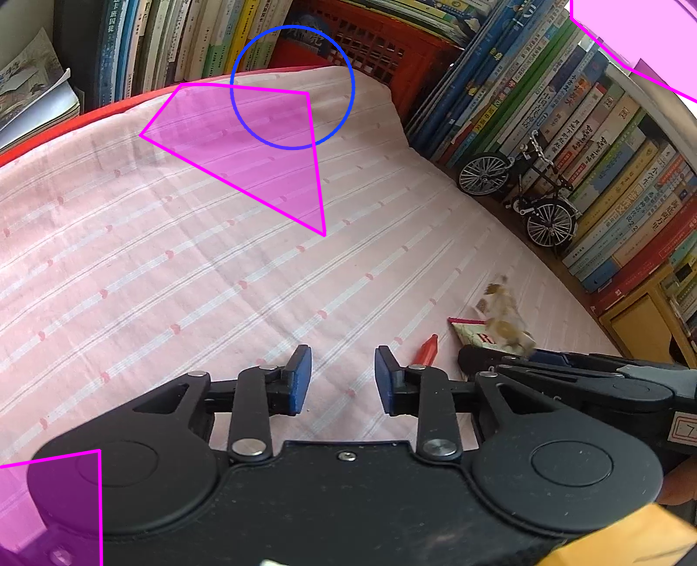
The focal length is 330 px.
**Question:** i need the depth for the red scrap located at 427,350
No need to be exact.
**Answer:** approx. 20 cm

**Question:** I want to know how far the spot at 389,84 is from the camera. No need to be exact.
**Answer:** approx. 34 cm

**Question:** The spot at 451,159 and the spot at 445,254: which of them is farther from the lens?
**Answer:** the spot at 451,159

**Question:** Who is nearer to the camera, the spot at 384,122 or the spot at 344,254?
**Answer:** the spot at 344,254

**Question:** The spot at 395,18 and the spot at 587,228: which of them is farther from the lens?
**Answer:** the spot at 587,228

